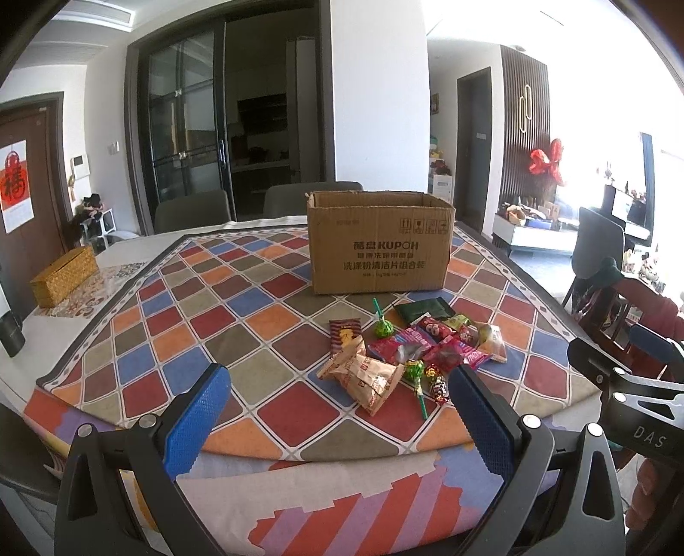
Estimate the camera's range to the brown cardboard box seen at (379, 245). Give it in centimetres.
39.9 centimetres
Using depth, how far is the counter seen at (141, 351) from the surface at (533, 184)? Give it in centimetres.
321.8 centimetres
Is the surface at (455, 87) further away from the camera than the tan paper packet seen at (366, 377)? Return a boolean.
True
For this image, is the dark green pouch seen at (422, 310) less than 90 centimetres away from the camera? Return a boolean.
True
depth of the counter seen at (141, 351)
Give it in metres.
0.313 metres
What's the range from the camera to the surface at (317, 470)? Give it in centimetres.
18.5 centimetres
